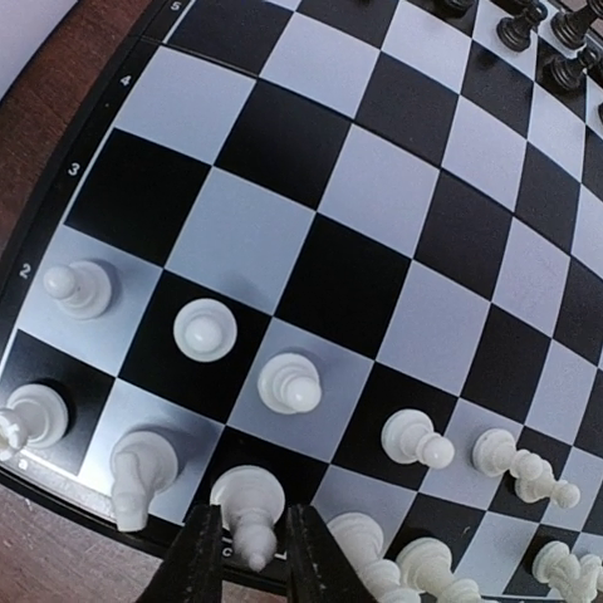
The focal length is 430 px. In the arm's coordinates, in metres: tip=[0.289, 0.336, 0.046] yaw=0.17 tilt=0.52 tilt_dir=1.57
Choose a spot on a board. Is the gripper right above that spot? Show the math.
Board: at (362, 175)
Where the gripper would land: (254, 526)
Error right in the picture ≈ 0.034 m
Error up in the picture ≈ 0.092 m
Picture right, in the arm's axes = (cos(yaw), sin(yaw)) = (cos(0.17), sin(0.17)) = (0.986, 0.169)
Picture up, in the arm's axes = (-sin(yaw), cos(yaw)) = (-0.169, 0.986)
Move = error right · picture right + error up · picture up = 0.034 · (0.986, 0.169) + 0.092 · (-0.169, 0.986) = (0.018, 0.096) m
Goal = tip + move = (0.289, 0.336) + (0.018, 0.096) = (0.307, 0.432) m
Distance to move = √(0.018² + 0.096²) = 0.098 m
Lined up (within 0.02 m)? 0.098 ≥ 0.02, so no
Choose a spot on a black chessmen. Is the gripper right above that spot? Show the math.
Black chessmen: at (513, 30)
Where the gripper would land: (254, 526)
Error right in the picture ≈ 0.108 m
Error up in the picture ≈ 0.161 m
Picture right, in the arm's axes = (cos(yaw), sin(yaw)) = (cos(0.17), sin(0.17)) = (0.986, 0.169)
Picture up, in the arm's axes = (-sin(yaw), cos(yaw)) = (-0.169, 0.986)
Move = error right · picture right + error up · picture up = 0.108 · (0.986, 0.169) + 0.161 · (-0.169, 0.986) = (0.079, 0.177) m
Goal = tip + move = (0.289, 0.336) + (0.079, 0.177) = (0.368, 0.513) m
Distance to move = √(0.079² + 0.177²) = 0.194 m
Lined up (within 0.02 m)? 0.194 ≥ 0.02, so no
